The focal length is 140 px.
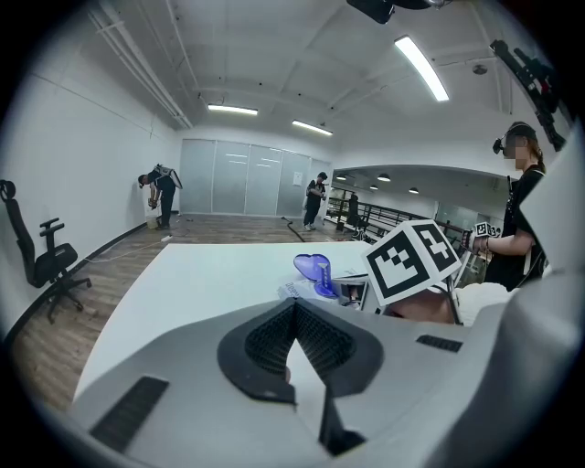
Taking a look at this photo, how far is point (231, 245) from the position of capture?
0.448 metres

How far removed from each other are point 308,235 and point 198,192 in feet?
11.558

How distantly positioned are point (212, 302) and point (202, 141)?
16.115 ft

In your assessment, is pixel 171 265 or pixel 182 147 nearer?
pixel 171 265

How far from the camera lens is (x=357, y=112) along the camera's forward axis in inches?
114.31

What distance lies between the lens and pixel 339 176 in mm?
5219

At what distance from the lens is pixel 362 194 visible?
5359mm

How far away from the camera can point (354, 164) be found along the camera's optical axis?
3922 mm

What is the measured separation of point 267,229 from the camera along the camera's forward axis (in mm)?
3220

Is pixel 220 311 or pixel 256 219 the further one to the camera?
pixel 256 219

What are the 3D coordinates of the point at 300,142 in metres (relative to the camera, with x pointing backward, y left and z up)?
(-4.206, -0.238, 3.117)

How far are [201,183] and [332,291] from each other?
4702 mm

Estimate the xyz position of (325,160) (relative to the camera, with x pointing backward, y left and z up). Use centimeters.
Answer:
(-470.2, -120.8, 270.9)

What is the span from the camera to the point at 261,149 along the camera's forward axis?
3.911 metres

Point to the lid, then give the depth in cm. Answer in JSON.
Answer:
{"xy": [313, 271], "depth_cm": 31.0}

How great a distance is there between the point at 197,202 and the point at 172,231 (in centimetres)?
184.9

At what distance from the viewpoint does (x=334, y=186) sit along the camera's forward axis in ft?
17.608

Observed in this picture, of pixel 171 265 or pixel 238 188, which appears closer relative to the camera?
pixel 171 265
